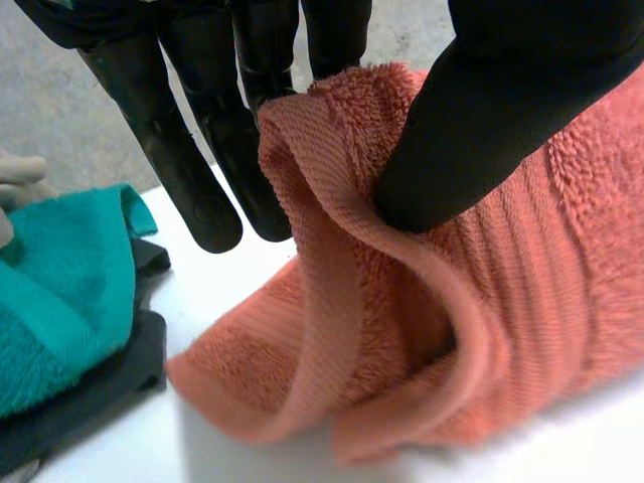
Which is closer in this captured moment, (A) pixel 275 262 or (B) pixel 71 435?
(B) pixel 71 435

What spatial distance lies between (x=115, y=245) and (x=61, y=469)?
4.82 inches

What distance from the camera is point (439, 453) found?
142 millimetres

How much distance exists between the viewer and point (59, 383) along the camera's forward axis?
0.556ft

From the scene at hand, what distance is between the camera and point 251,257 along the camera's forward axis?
0.290 m

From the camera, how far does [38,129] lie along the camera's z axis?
1.637ft

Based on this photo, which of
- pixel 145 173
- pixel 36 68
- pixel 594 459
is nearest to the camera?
pixel 594 459

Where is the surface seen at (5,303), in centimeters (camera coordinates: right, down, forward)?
(-14.5, 2.7, 17.9)

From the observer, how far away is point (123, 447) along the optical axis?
167 mm

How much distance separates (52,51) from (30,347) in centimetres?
46.5

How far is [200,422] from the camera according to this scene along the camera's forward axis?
17.2cm

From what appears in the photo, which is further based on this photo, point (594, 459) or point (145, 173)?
point (145, 173)

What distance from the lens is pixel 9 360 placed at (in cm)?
16.4

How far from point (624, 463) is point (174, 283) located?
0.856 feet

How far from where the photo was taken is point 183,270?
11.76 inches

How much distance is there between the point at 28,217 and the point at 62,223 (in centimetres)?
2.2

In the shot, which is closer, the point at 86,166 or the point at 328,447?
the point at 328,447

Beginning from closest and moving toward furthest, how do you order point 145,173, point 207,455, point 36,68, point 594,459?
point 594,459, point 207,455, point 36,68, point 145,173

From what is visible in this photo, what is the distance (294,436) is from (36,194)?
248 millimetres

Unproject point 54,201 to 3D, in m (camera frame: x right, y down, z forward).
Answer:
(-0.180, -0.029, 0.262)

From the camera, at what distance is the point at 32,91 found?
483 millimetres

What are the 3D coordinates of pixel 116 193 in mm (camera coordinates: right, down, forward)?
(-136, -34, 258)

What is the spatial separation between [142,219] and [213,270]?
0.203 feet
